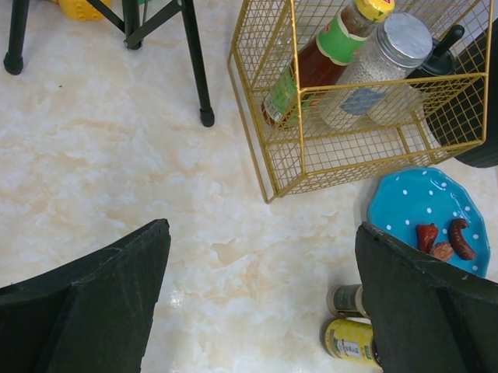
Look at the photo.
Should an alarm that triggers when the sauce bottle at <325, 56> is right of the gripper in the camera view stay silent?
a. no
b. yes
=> a
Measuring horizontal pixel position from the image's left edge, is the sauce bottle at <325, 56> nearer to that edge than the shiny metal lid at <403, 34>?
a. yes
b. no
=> a
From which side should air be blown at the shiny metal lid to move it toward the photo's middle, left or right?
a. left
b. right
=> b
